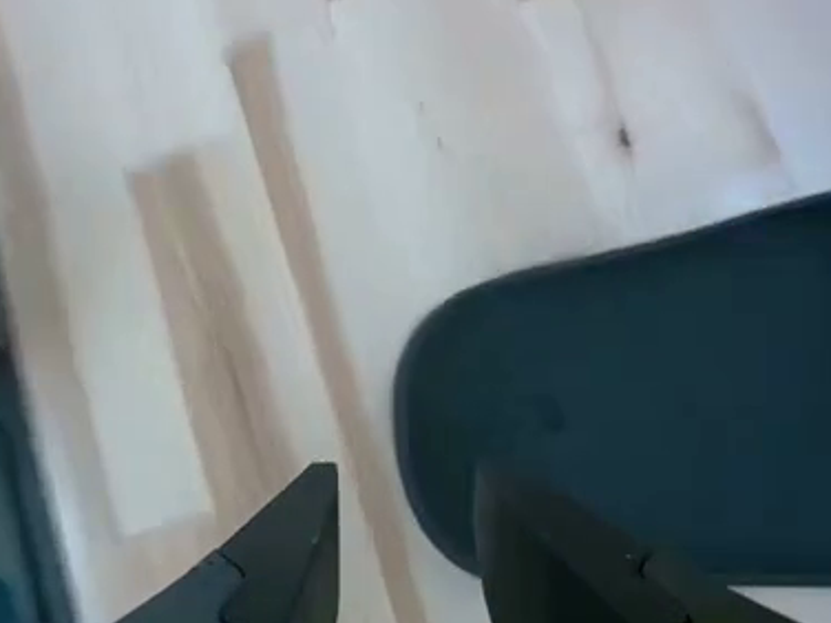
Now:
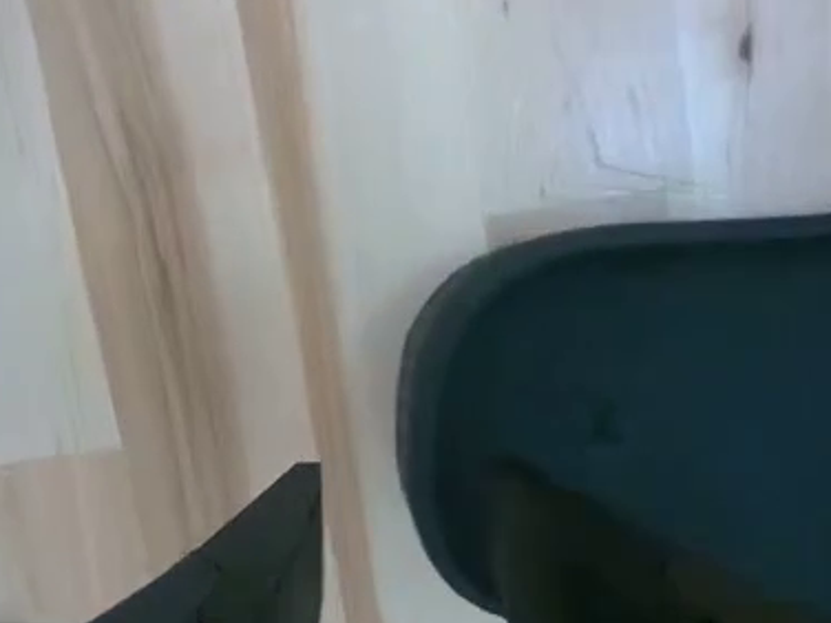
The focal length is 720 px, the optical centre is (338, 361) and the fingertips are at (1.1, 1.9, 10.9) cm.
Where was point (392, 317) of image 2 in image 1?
[390, 372]
